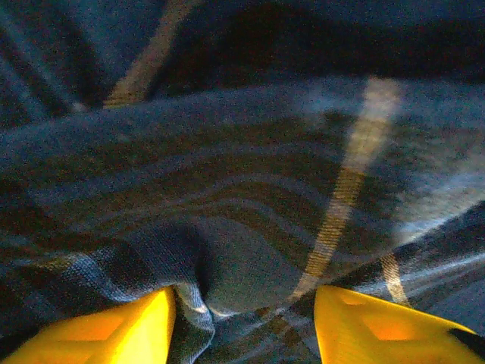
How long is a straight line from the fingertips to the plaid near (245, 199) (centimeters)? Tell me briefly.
Right now, the plaid near (245, 199) is 3.7 cm from the gripper tips.
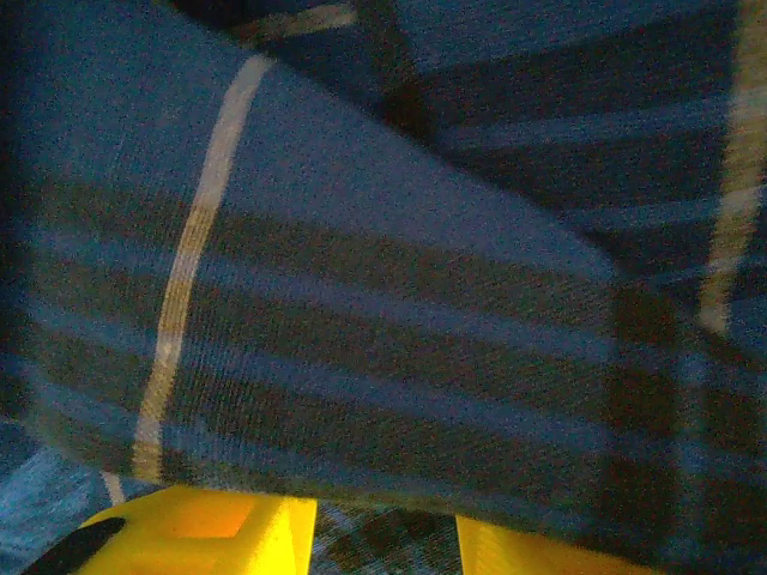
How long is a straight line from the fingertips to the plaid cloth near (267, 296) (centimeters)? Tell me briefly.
Right now, the plaid cloth near (267, 296) is 5.1 cm from the gripper tips.
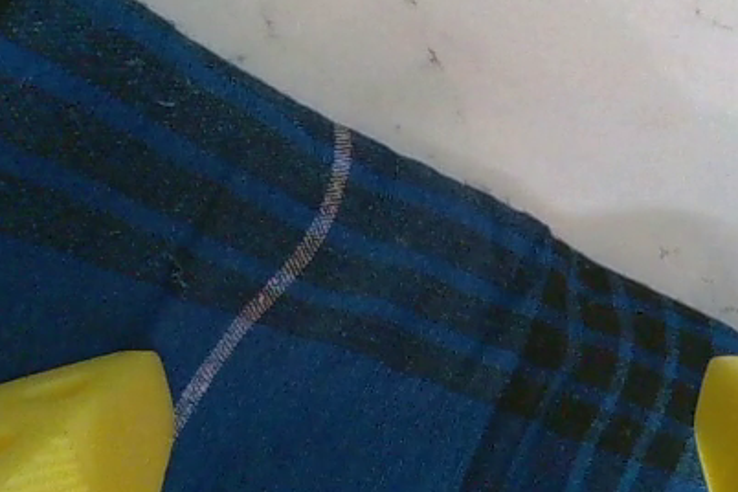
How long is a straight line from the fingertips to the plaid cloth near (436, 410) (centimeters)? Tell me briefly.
Right now, the plaid cloth near (436, 410) is 1.2 cm from the gripper tips.
